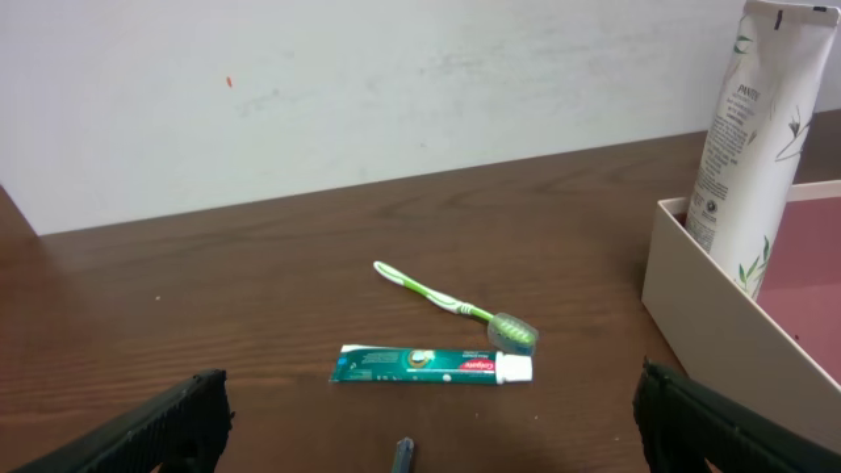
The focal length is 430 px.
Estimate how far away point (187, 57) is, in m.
0.518
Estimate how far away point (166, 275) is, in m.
0.485
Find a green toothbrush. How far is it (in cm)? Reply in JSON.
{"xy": [513, 335], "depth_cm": 30.6}
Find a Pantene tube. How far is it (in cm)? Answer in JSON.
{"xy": [786, 32], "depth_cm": 19.9}
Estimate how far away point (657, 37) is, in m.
0.543
